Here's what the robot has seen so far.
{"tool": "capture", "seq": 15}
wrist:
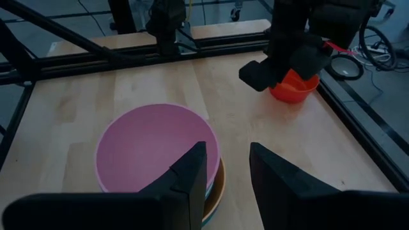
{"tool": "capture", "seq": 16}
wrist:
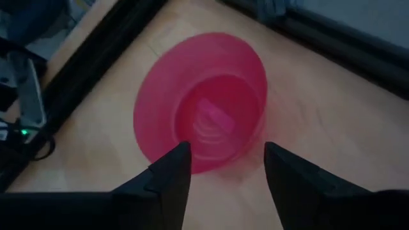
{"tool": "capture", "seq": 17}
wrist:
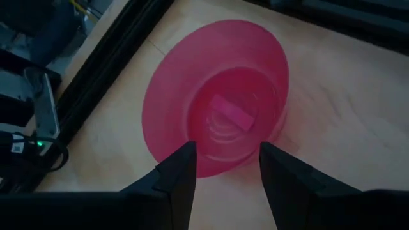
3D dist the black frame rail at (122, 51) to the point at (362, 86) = 12 in
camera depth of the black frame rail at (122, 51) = 12 in
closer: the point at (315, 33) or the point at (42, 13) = the point at (315, 33)
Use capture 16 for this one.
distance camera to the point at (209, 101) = 9 in
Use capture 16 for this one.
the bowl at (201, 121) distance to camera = 8 in
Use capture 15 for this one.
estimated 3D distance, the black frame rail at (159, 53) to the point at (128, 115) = 14 in
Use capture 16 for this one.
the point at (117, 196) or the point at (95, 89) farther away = the point at (95, 89)
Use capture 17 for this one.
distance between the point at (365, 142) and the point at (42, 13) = 82 in
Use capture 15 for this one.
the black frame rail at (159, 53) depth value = 24 in
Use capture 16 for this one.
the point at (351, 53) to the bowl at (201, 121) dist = 5 in
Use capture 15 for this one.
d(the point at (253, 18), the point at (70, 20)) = 79 in
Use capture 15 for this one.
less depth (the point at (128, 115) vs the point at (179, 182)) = the point at (179, 182)
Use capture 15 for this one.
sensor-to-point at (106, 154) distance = 10 in
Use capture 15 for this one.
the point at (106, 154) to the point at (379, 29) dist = 114 in
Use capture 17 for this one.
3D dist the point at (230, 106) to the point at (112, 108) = 8 in
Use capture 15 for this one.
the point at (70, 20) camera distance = 87 in
